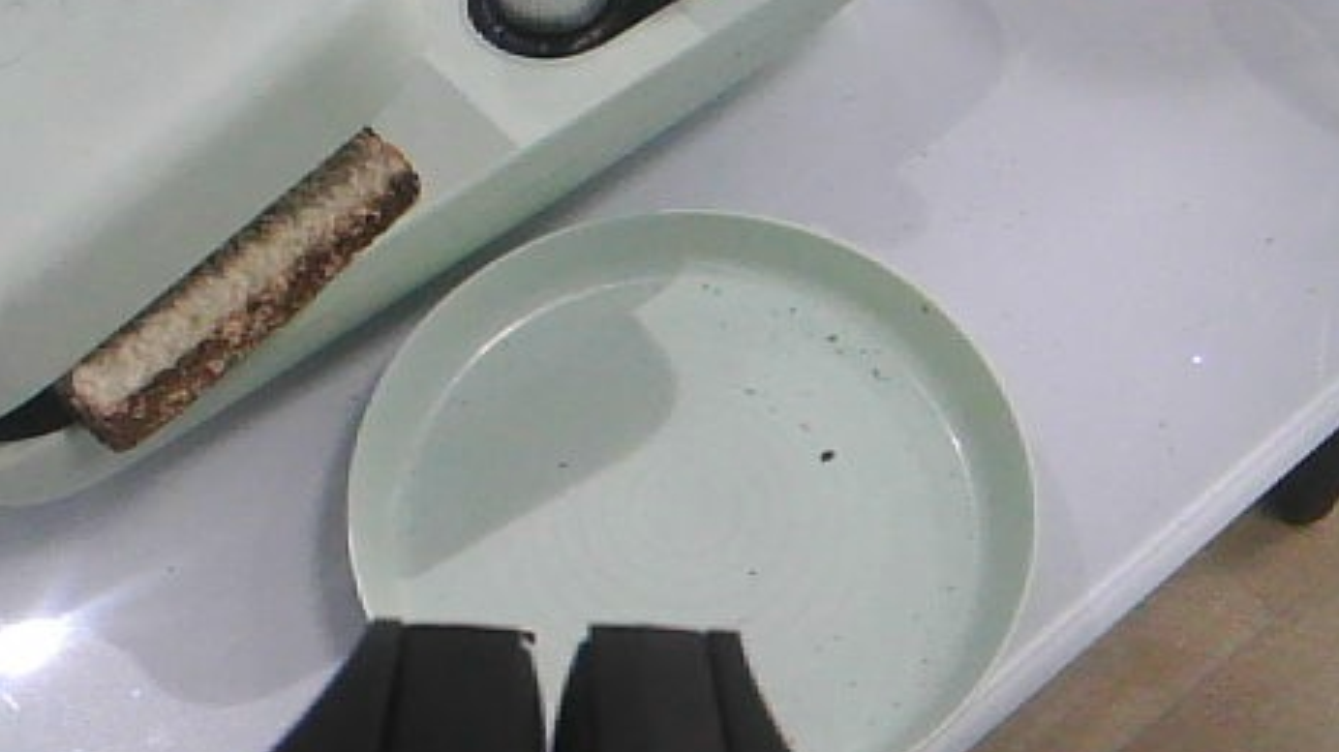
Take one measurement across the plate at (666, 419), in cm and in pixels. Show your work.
Actual size: about 18.2 cm
Opposite edges: (394, 364), (1024, 585)
Size in the image = sqrt((1024 - 394)^2 + (585 - 364)^2) = 668 px
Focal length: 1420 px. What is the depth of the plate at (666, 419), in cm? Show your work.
Distance = focal length * actual size / size in the image = 1420 * 18.2 / 668 = 38.7 cm
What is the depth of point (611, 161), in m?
0.44
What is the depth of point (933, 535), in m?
0.39
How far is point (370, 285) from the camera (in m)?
0.40
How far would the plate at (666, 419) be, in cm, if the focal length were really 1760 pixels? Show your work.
Distance = focal length * actual size / size in the image = 1760 * 18.2 / 668 = 48.0 cm
